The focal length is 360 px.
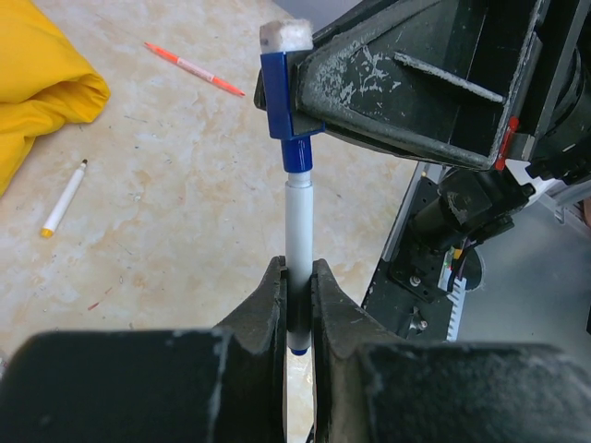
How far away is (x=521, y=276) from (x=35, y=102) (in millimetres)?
653

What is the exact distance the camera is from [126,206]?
1.160 feet

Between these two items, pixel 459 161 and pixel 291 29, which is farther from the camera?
pixel 459 161

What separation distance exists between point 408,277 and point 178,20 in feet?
1.544

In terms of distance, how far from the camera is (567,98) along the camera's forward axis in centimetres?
16.7

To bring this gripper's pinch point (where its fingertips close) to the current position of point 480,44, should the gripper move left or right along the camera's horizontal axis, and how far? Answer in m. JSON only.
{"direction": "right", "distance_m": 0.064}

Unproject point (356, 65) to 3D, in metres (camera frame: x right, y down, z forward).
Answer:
(0.015, -0.042, 0.096)

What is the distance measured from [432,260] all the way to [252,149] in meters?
0.277

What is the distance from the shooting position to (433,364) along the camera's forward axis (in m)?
0.033

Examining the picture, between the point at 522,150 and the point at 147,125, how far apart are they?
384mm

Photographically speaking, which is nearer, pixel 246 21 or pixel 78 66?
pixel 78 66

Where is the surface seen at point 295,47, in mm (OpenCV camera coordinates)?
(-1, -44, 90)

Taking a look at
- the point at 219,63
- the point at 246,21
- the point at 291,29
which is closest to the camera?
the point at 291,29

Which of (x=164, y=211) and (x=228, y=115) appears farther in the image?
(x=228, y=115)

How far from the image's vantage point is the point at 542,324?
1.710ft

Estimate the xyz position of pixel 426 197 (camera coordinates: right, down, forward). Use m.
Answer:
(0.187, -0.036, 0.535)

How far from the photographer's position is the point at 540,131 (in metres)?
0.132

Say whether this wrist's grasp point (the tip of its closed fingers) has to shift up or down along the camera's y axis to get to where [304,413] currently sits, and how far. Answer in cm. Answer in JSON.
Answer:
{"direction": "down", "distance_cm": 16.0}

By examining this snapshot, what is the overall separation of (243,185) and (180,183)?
71 mm

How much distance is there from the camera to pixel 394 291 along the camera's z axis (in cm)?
44.0

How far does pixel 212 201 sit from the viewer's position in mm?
396

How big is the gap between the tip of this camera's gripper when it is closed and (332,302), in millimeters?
52

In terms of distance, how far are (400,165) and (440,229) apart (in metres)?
0.147

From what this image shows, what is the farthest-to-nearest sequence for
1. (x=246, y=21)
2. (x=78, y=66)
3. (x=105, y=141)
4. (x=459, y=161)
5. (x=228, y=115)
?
1. (x=246, y=21)
2. (x=228, y=115)
3. (x=105, y=141)
4. (x=78, y=66)
5. (x=459, y=161)

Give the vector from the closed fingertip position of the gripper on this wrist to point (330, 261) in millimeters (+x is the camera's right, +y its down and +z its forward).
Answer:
(34, 27, 275)

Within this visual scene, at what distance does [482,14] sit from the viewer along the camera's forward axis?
0.125 meters

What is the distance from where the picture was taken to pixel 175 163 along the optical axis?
398mm
